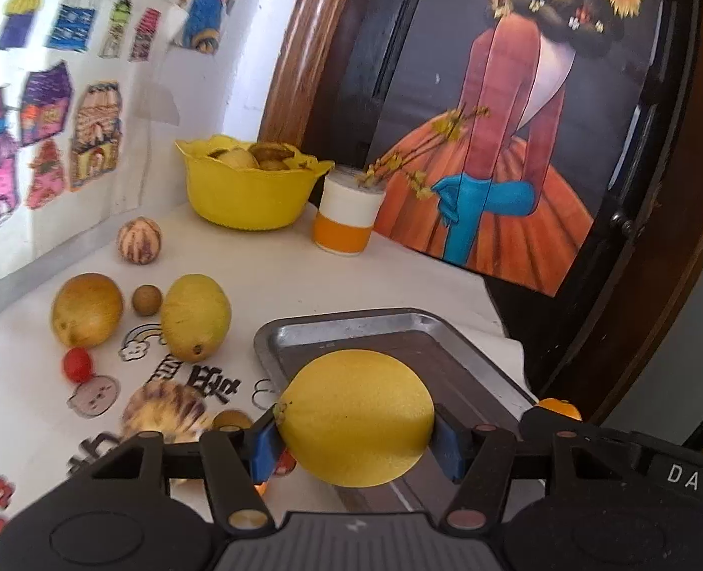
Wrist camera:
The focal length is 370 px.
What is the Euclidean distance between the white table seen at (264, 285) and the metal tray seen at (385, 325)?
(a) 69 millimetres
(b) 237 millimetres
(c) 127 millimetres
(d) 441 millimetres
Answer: (c) 127 millimetres
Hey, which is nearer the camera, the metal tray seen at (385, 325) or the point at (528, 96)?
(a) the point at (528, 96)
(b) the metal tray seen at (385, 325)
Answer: (b) the metal tray seen at (385, 325)
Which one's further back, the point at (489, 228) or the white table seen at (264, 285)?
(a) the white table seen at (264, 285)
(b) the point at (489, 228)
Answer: (b) the point at (489, 228)
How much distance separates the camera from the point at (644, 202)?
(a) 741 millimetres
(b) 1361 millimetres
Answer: (a) 741 millimetres
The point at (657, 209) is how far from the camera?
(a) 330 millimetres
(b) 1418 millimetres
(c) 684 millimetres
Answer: (c) 684 millimetres
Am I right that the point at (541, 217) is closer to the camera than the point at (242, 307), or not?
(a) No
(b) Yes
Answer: (a) No
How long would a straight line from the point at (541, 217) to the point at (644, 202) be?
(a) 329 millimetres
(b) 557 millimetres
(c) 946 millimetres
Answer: (a) 329 millimetres
